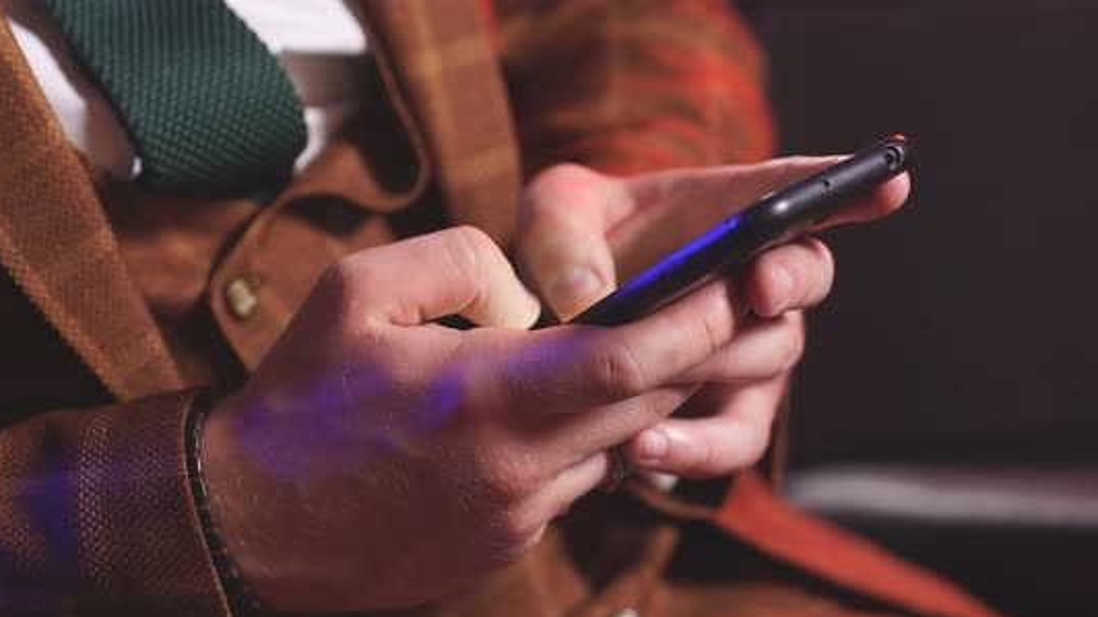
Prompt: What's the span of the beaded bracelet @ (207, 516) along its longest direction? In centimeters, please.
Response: 7.1

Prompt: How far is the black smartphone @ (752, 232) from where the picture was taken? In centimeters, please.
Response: 42.0

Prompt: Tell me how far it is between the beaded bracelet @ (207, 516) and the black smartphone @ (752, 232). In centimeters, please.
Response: 19.6

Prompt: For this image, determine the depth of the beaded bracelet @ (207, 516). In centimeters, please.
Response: 49.2

